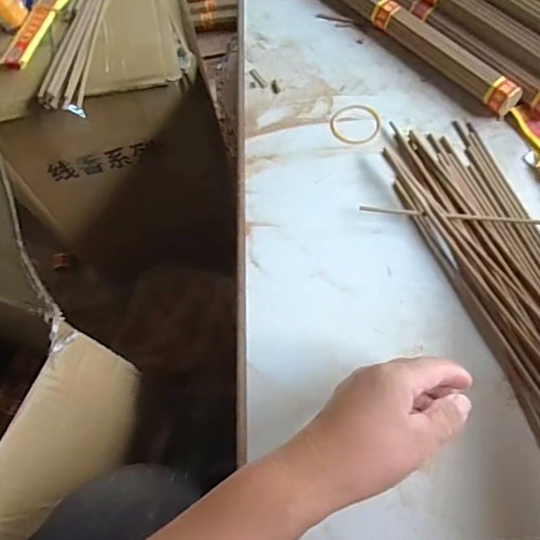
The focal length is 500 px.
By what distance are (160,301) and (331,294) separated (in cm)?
47.3

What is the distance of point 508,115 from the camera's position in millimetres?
456

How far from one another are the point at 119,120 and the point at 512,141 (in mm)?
425

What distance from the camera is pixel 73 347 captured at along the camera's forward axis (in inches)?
16.84

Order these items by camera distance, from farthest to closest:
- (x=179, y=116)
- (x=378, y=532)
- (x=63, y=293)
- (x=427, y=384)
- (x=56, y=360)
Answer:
(x=63, y=293)
(x=179, y=116)
(x=56, y=360)
(x=378, y=532)
(x=427, y=384)

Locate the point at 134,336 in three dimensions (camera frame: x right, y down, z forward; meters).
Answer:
(-0.222, 0.111, 0.844)

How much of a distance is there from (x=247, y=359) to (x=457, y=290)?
0.566 ft

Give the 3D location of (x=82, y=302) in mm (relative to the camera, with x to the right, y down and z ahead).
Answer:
(-332, 60, 922)

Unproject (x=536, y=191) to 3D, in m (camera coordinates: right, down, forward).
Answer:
(0.226, -0.066, 0.419)

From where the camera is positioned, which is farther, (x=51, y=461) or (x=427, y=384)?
(x=51, y=461)

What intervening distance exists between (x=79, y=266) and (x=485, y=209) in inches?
28.54

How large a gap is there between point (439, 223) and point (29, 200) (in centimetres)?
53.4

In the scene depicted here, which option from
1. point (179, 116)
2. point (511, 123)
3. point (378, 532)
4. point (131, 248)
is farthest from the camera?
point (131, 248)

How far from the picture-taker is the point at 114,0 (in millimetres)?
602

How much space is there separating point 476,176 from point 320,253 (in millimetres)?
153

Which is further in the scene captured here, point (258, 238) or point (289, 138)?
point (289, 138)

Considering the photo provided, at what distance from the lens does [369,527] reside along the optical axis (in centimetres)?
32.3

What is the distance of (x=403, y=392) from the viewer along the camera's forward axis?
0.884 feet

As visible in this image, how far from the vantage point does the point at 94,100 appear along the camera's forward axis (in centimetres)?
56.7

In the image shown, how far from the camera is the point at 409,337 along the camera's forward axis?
37.6cm

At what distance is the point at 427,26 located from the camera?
0.490 m

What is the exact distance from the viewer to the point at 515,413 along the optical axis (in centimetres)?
34.6

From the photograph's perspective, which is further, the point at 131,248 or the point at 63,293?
the point at 63,293
